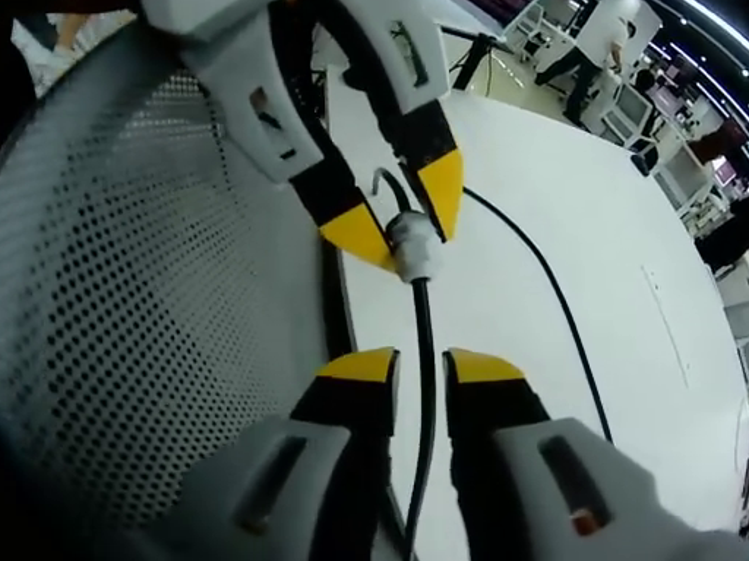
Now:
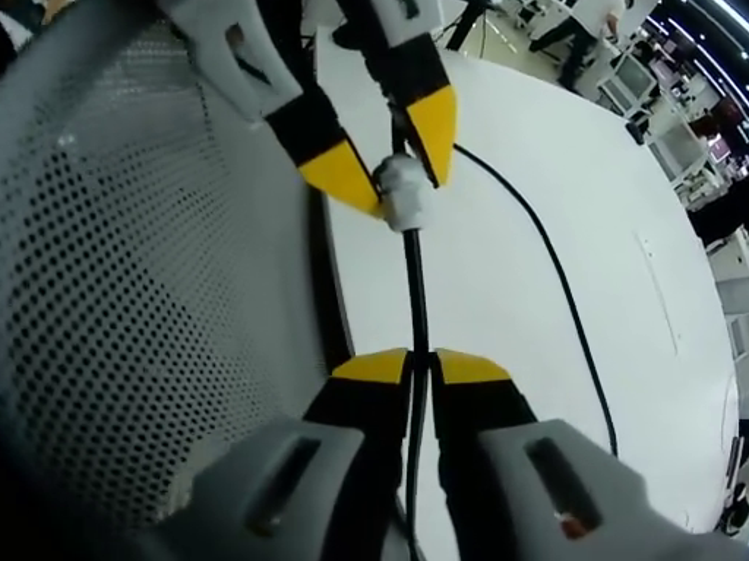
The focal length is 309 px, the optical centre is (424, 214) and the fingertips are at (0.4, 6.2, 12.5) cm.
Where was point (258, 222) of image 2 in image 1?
[273, 257]
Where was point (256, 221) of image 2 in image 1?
[271, 255]
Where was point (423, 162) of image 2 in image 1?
[432, 219]
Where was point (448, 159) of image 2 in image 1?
[455, 217]
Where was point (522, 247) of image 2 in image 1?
[526, 283]
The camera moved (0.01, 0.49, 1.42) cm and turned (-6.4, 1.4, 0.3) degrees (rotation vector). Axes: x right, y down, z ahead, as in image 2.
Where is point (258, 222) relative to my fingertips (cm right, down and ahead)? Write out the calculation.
In image 1: (273, 257)
Lens distortion: too large to triangulate
Depth ≈ 24.5 cm
Right of the camera ≈ -14.7 cm
Down from the camera ≈ 0.8 cm
From the fingertips = (right, down, depth) − fingertips = (-14.7, 0.8, 24.5) − (0.4, 6.2, 12.5) = (-15.1, -5.4, 12.0) cm
Is that point where the fingertips would close? no
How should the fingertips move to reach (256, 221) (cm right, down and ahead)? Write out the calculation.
In image 1: (271, 255)
Lens distortion: too large to triangulate
Depth ≈ 24.4 cm
Right of the camera ≈ -14.8 cm
Down from the camera ≈ 0.6 cm
From the fingertips = (right, down, depth) − fingertips = (-14.8, 0.6, 24.4) − (0.4, 6.2, 12.5) = (-15.2, -5.6, 11.9) cm
Is that point where the fingertips would close? no
